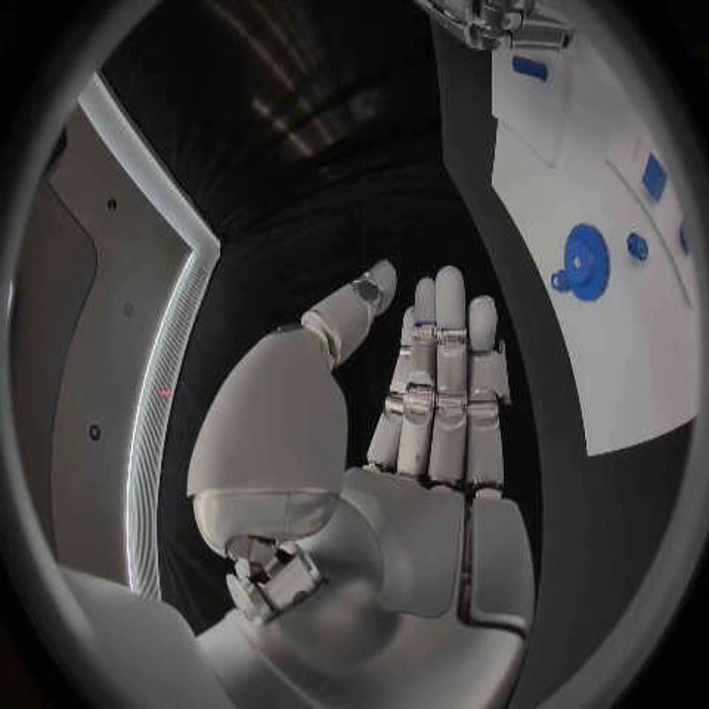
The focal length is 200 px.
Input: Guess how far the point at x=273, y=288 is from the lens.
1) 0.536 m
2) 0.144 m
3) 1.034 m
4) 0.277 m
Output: 3
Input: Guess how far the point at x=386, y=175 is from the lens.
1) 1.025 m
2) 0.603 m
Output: 1
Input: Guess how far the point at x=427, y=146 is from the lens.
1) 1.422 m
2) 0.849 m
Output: 2
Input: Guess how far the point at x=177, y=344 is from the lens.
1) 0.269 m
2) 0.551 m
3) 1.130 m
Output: 3
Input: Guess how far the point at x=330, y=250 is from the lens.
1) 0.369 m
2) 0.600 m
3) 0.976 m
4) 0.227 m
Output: 3
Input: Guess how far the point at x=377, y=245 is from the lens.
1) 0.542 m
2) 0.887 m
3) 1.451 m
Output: 2
